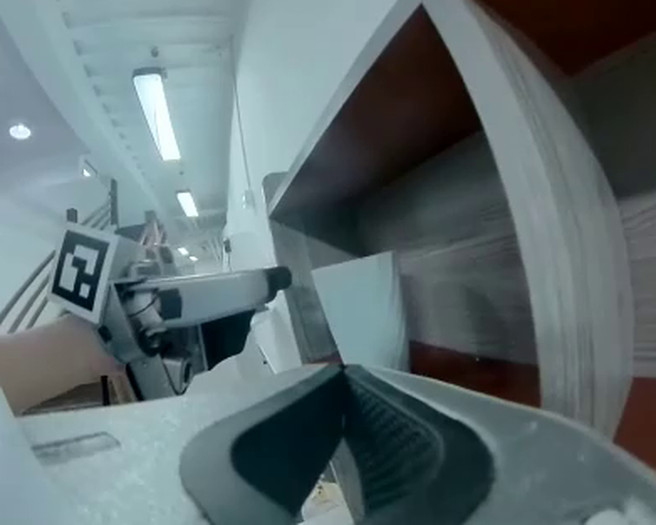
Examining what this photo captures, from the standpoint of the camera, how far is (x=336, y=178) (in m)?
0.236

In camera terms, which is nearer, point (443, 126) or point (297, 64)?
point (443, 126)

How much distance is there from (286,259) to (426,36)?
0.960ft

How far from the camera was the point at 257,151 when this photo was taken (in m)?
1.035

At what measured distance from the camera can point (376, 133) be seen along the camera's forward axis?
15.5cm

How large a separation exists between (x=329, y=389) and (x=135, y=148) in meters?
3.271

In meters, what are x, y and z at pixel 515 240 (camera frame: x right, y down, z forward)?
(0.145, -0.014, 0.167)

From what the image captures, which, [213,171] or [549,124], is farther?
[213,171]

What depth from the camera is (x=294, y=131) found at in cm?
58.2

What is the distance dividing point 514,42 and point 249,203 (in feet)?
4.599

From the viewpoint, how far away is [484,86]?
0.051 metres

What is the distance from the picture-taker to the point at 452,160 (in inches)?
8.02

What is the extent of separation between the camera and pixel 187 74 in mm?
1564

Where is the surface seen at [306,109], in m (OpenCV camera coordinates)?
(-0.051, -0.330, 0.492)

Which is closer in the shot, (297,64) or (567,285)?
(567,285)

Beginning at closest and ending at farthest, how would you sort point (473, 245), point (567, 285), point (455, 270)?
point (567, 285) < point (473, 245) < point (455, 270)

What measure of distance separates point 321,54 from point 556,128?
1.585 ft

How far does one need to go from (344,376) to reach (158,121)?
227.3cm

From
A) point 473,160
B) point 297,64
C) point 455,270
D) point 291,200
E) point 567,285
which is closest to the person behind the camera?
point 567,285

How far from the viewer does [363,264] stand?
191 millimetres

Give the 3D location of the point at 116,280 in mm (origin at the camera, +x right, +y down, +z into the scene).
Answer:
(-147, 16, 150)

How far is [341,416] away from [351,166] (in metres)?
0.188

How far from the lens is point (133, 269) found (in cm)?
17.2
